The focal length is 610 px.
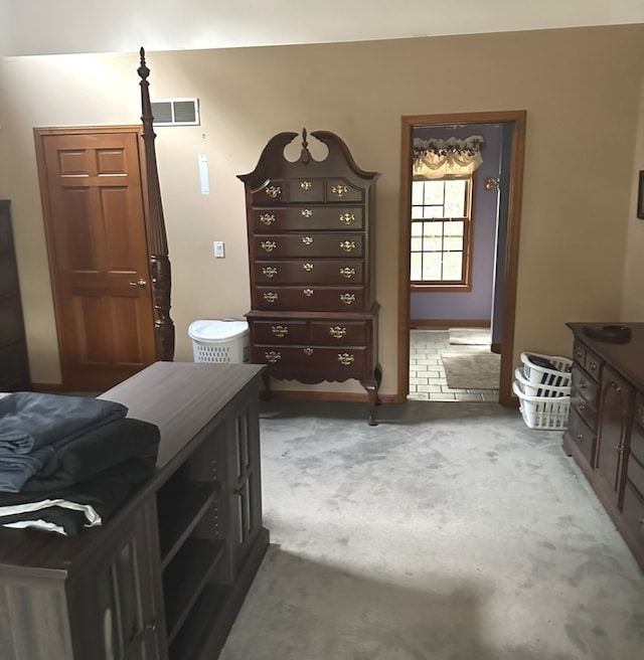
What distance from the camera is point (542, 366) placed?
401cm

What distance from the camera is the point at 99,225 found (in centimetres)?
457

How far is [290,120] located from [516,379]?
2395 millimetres

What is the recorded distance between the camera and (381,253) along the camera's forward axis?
4.35 m

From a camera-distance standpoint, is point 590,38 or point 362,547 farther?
point 590,38

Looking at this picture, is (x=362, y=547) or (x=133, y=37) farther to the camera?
(x=133, y=37)

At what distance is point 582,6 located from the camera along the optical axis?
421cm

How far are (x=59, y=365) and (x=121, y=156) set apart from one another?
173 centimetres

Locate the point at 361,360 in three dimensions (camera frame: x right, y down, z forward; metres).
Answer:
(0.27, 0.21, 4.09)

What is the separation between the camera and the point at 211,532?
2209 millimetres

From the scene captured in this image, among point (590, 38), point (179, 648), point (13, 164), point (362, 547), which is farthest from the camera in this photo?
point (13, 164)

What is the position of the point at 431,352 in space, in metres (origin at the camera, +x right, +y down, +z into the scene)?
(1.12, 0.23, 6.27)

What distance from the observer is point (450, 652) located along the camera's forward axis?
2.12 m

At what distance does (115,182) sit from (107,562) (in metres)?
3.65

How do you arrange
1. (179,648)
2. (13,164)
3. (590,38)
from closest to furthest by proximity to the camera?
(179,648) < (590,38) < (13,164)

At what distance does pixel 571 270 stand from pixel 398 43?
191cm

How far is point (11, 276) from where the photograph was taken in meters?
4.66

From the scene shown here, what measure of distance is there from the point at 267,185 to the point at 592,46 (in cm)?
224

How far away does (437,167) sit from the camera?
271 inches

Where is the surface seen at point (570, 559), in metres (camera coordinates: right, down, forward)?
(1.07, 0.99, 2.64)

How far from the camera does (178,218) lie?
4512 millimetres

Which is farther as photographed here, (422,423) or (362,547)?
(422,423)

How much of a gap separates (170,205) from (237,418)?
265 cm
